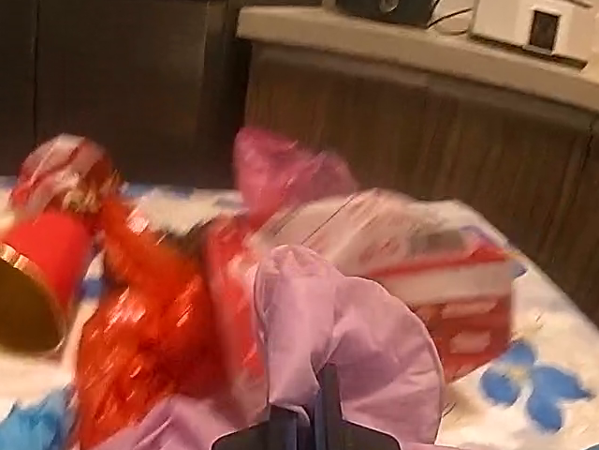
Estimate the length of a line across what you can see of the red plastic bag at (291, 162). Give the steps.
Real size ≈ 7.7 cm
Endpoints: (236, 181), (327, 151)
Size in the image = sqrt((327 - 236)^2 + (181 - 151)^2) = 96 px
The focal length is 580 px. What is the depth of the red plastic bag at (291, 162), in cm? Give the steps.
Depth = focal length * real size / size in the image = 580 * 7.7 / 96 = 46.5 cm
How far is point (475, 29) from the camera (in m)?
1.144
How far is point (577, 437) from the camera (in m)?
0.305
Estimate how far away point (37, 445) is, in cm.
20.9
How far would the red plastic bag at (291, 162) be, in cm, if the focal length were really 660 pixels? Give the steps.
Depth = focal length * real size / size in the image = 660 * 7.7 / 96 = 52.9 cm
